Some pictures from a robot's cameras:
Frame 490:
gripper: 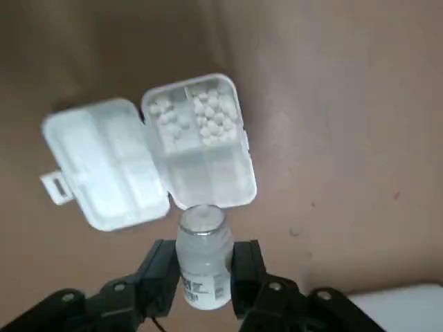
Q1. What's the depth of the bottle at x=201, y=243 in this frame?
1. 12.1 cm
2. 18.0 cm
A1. 1

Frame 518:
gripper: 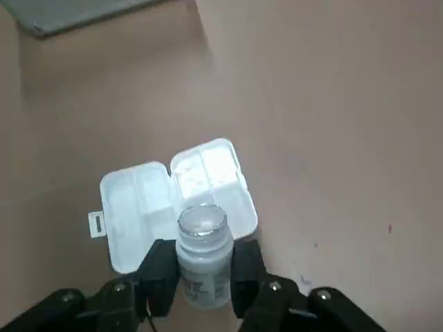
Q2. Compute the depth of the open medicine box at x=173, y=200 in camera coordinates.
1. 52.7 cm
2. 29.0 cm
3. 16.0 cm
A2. 2

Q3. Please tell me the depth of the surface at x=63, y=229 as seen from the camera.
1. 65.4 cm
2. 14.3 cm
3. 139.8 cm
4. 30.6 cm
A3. 4

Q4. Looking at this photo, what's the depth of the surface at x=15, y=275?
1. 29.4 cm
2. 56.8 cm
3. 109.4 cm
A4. 1

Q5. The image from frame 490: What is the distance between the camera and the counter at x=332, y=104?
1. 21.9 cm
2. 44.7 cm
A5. 1

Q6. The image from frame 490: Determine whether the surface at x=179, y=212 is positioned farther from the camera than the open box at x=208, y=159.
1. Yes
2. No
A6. 1

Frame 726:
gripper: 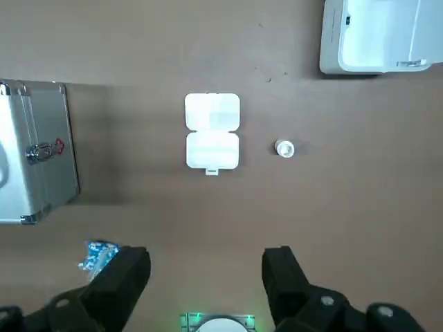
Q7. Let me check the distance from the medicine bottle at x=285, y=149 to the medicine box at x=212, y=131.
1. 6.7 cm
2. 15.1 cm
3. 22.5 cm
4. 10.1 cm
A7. 2

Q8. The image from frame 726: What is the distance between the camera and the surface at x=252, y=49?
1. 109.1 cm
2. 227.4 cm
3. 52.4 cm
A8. 3

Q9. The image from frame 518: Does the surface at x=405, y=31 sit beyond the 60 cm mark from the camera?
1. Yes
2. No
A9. 2

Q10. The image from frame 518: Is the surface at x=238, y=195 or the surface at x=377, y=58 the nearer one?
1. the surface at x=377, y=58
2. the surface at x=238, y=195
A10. 2

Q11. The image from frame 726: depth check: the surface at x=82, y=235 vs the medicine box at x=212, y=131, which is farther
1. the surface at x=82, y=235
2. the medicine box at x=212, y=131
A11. 1

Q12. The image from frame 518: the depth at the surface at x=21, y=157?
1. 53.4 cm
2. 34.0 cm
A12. 2

